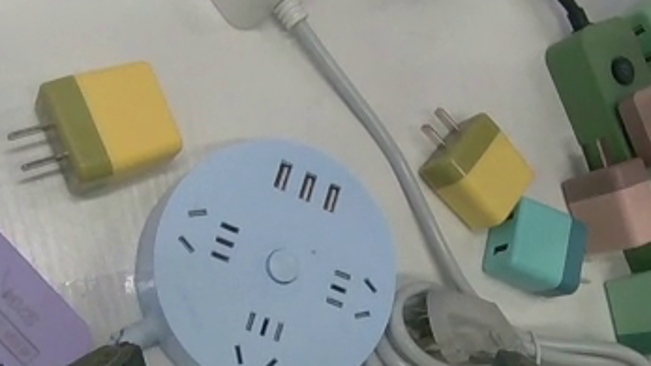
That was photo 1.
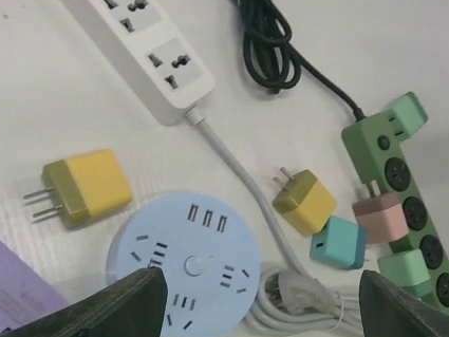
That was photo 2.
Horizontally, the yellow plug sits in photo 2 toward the right.
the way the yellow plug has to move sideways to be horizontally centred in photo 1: left.
